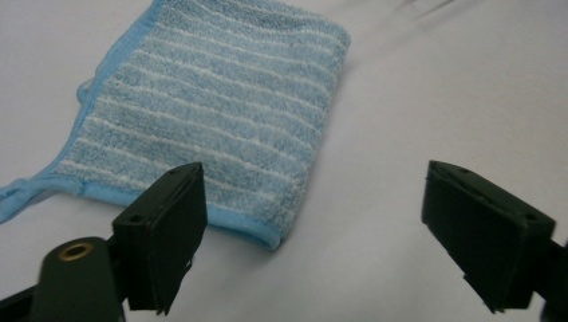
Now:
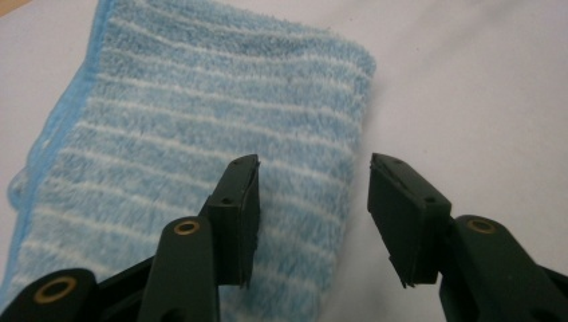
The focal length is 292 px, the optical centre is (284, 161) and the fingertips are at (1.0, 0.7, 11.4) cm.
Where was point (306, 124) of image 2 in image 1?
[299, 70]
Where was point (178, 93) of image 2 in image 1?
[213, 43]
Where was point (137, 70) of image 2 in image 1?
[184, 24]
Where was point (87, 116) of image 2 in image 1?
[143, 47]
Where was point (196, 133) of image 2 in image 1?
[224, 68]
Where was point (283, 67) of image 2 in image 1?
[288, 37]
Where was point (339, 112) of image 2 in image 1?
[322, 65]
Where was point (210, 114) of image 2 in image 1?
[235, 59]
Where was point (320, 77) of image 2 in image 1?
[312, 44]
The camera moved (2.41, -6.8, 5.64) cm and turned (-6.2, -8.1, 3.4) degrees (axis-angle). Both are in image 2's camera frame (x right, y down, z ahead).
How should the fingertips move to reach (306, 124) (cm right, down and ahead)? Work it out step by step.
Same point in image 1: (299, 70)
Lens distortion: small
With the camera's turn undone = (299, 70) rotated by (6.2, 8.1, -3.4) degrees = (336, 30)
Disparity in y = 30 - 124 = -94 px
Pixels from centre = 30 - 161 = -131 px
Depth = (focal length * move down - pixels from centre * move ahead) / disparity = (292 * (-6.8) - (-131) * 5.64) / (-94) = (-1985.6 - (-738.84)) / (-94) = -1246.76 / (-94) = 13.3 cm
Right of the camera = (x - centre x) * depth / focal length = (306 - 284) * 13.3 / 292 = 1.0 cm
Down from the camera = (y - centre y) * depth / focal length = (124 - 161) * 13.3 / 292 = -1.7 cm
From the fingertips = (right, down, depth) - fingertips = (1.0, -1.7, 13.3) - (1.0, 0.7, 11.4) = (0.0, -2.4, 1.9) cm
Would the fingertips close on that exact spot? no
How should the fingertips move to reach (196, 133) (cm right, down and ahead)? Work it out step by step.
Same point in image 1: (224, 68)
Lens distortion: small
With the camera's turn undone = (224, 68) rotated by (6.2, 8.1, -3.4) degrees = (258, 37)
Disparity in y = 37 - 133 = -96 px
Pixels from centre = 37 - 161 = -124 px
Depth = (focal length * move down - pixels from centre * move ahead) / disparity = (292 * (-6.8) - (-124) * 5.64) / (-96) = (-1985.6 - (-699.36)) / (-96) = -1286.24 / (-96) = 13.4 cm
Right of the camera = (x - centre x) * depth / focal length = (196 - 284) * 13.4 / 292 = -4.0 cm
Down from the camera = (y - centre y) * depth / focal length = (133 - 161) * 13.4 / 292 = -1.3 cm
From the fingertips = (right, down, depth) - fingertips = (-4.0, -1.3, 13.4) - (1.0, 0.7, 11.4) = (-5.0, -2.0, 2.0) cm
Would the fingertips close on that exact spot? no
